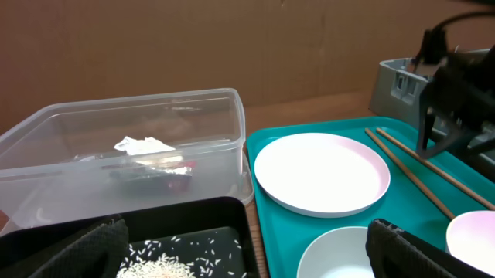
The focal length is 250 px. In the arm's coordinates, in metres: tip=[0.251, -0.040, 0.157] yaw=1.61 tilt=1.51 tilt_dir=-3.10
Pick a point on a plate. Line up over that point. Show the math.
Plate: pixel (322, 174)
Where the gripper would land: below the image
Offset right in the image ≈ 0.099 m
Offset up in the image ≈ 0.233 m
Image right, in the arm's axes = (cos(yaw), sin(yaw)) = (cos(1.61), sin(1.61)) = (-0.039, 0.999)
Image up, in the arm's axes = (-sin(yaw), cos(yaw)) = (-0.999, -0.039)
Move = offset right × image right + offset up × image up = 0.099 × (-0.039, 0.999) + 0.233 × (-0.999, -0.039) = (-0.237, 0.090) m
Goal = tip + move = (0.251, -0.040) + (-0.237, 0.090) = (0.014, 0.050) m
Length of the move = √((-0.237)² + 0.090²) = 0.254 m
Lined up to begin with (within 0.02 m)? 0.254 ≥ 0.02, so no
